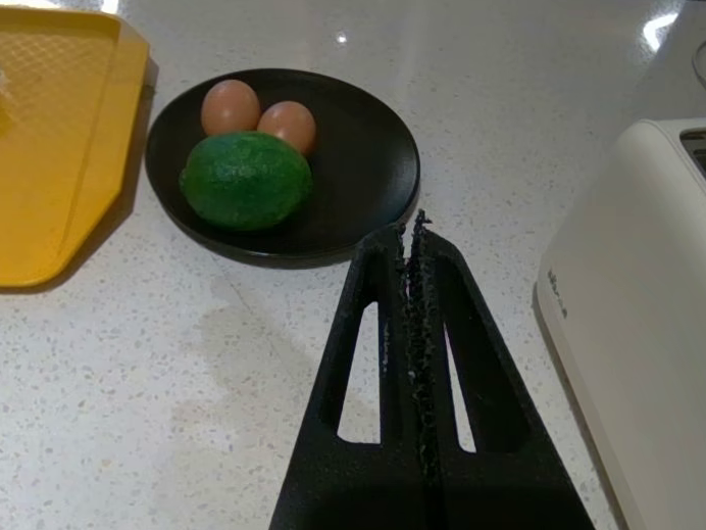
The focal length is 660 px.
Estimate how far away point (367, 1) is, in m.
0.66
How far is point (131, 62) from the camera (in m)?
0.51
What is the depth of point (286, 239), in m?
0.44
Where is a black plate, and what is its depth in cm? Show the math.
Pixel: (363, 158)
Opposite edges: (146, 160), (419, 167)
Size in the image = sqrt((419 - 146)**2 + (167 - 160)**2) = 273 px
Actual size ~ 20.0 cm
Distance = focal length * actual size / size in the image = 660 * 20.0 / 273 = 48.4 cm
